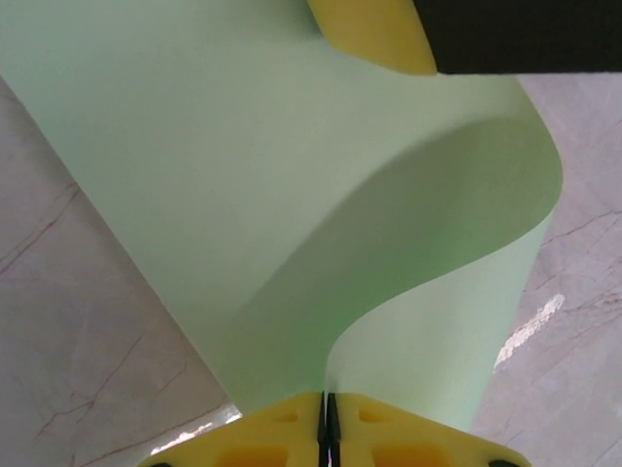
Tell me the distance from the viewpoint to point [399, 457]. Tell me briefly.
6.8 cm.
what depth is point [470, 97] at
Tell me briefly.
Estimated at 11.0 cm.
Which of point [432, 135] and point [544, 275] is at the greater distance from the camera? Tell me briefly.
Farther: point [544, 275]
Which of these two is further from the camera: point [404, 204], point [350, 445]? Answer in a sentence.
Point [404, 204] lies farther out.
Estimate the distance from the camera to point [447, 251]. Answer in a sentence.
Its depth is about 11.5 cm.
